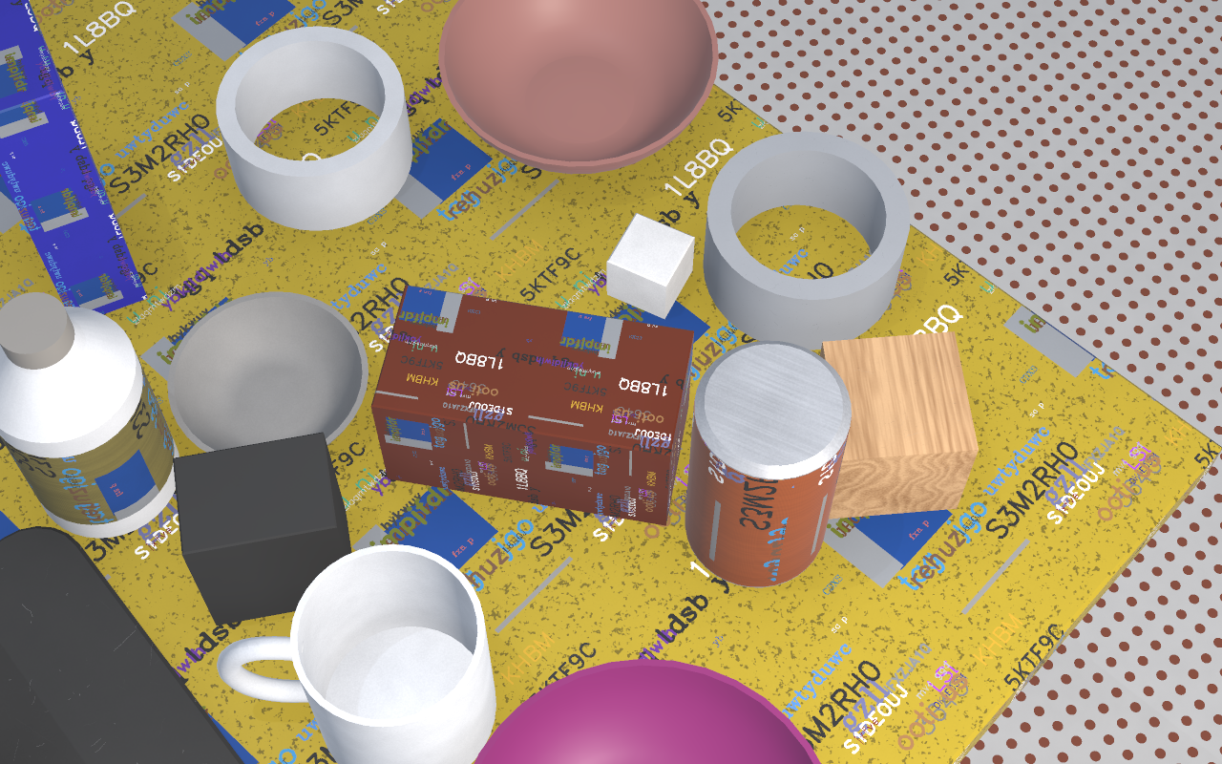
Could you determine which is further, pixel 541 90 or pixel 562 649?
pixel 541 90

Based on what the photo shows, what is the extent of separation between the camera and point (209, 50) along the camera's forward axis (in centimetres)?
103.9

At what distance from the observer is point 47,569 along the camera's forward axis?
878 millimetres

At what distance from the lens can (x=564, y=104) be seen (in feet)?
3.333

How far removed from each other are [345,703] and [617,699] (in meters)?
0.124

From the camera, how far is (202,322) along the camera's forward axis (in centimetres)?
92.1

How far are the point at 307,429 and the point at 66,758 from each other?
0.190 metres

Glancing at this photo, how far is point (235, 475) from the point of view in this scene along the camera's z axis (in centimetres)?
82.2

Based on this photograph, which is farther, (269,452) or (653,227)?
(653,227)

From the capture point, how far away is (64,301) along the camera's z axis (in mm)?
934

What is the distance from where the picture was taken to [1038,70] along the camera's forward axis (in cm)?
220.7

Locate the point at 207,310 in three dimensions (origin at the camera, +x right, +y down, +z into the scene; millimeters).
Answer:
(-203, -36, 958)

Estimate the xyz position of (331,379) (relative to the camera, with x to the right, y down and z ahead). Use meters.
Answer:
(-0.137, -0.001, 0.931)

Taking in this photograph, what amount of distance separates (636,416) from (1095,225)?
1.376m

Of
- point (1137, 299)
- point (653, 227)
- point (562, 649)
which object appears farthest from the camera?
point (1137, 299)

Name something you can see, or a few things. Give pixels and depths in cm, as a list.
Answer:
- mug [383, 660]: 86.3 cm

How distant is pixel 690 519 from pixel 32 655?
304 mm

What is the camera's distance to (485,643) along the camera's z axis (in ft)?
2.574
